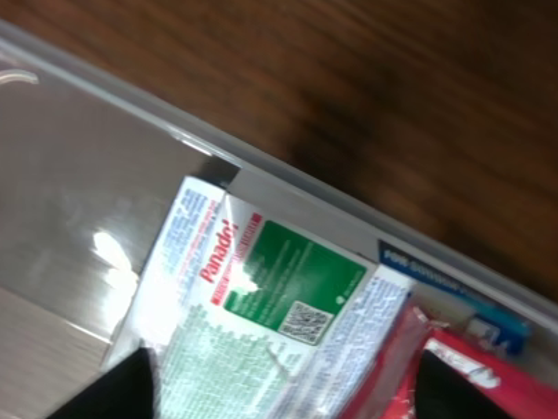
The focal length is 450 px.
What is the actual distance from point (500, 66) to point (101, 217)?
207mm

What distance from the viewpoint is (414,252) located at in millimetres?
222

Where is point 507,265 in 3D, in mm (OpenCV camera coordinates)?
(117, 29, 226)

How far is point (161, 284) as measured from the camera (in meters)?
0.19

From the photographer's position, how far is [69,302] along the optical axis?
0.23 metres

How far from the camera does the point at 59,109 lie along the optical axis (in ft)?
0.70

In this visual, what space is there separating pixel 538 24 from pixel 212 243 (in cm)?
18.4

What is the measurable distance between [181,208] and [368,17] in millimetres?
125

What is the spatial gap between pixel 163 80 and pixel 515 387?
0.20 metres

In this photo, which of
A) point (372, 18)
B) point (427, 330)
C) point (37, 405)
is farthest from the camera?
point (37, 405)

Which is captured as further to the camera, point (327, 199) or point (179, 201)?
point (327, 199)

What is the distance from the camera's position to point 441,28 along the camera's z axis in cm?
21.2

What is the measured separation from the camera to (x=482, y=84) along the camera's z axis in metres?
0.21

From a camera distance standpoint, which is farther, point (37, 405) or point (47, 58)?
point (37, 405)

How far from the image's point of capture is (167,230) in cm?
18.8

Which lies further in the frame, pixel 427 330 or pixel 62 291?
pixel 62 291

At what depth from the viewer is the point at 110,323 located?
227mm

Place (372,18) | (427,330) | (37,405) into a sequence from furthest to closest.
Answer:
(37,405)
(372,18)
(427,330)

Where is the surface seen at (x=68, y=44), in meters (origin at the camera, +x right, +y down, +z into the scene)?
(-0.099, -0.077, 0.212)

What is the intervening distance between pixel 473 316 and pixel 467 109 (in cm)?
9.8

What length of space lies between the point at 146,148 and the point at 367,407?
153mm

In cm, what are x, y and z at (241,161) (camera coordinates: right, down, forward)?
(-1.8, -2.3, 21.7)

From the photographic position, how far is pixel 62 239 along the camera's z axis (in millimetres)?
222
